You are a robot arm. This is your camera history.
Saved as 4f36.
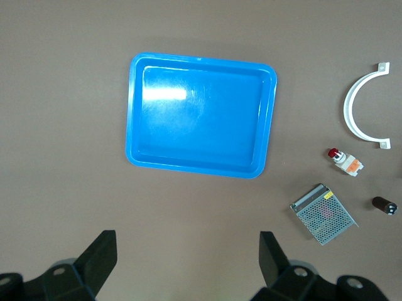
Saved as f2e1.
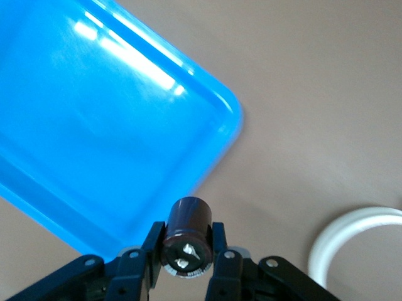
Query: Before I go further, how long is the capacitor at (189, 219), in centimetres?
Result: about 4.9 cm
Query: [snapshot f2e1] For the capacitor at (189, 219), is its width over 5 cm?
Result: no
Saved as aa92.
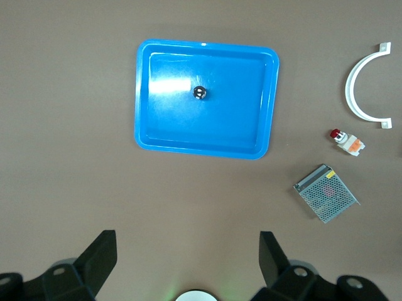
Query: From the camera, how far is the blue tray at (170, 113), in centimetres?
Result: about 61.9 cm
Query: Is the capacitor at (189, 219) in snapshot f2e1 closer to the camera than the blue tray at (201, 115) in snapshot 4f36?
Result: yes
